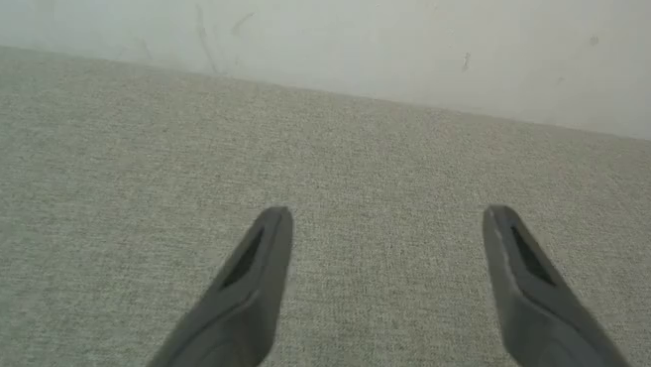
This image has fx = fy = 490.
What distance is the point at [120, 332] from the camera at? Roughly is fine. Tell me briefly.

7 in or so.

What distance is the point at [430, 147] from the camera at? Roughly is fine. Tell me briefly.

12 in or so.

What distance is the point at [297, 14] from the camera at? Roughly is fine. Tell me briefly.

19 in or so.

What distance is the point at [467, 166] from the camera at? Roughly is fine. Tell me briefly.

11 in or so.

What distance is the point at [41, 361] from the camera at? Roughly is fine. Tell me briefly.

7 in or so.

